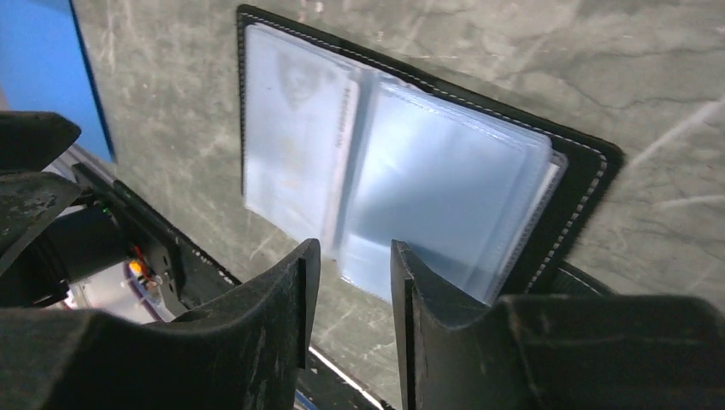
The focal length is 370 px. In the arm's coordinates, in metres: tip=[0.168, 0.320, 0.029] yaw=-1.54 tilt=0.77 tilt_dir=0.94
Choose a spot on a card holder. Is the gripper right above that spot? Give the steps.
Card holder: at (539, 222)
Going straight down, the gripper lands at: (372, 238)
Gap right in the image ≈ 0.063 m
Gap up in the image ≈ 0.025 m
Image right, in the arm's axes = (cos(yaw), sin(yaw)) = (cos(-1.54), sin(-1.54)) = (0.031, -1.000)
Image up, in the arm's axes = (-sin(yaw), cos(yaw)) = (1.000, 0.031)
Move = gap right · image right + gap up · image up = 0.063 · (0.031, -1.000) + 0.025 · (1.000, 0.031) = (0.027, -0.062) m
Goal = tip + move = (0.168, 0.320) + (0.027, -0.062) = (0.195, 0.258) m
Distance to move = √(0.027² + (-0.062)²) = 0.068 m
Lined up (within 0.02 m)? 0.068 ≥ 0.02, so no
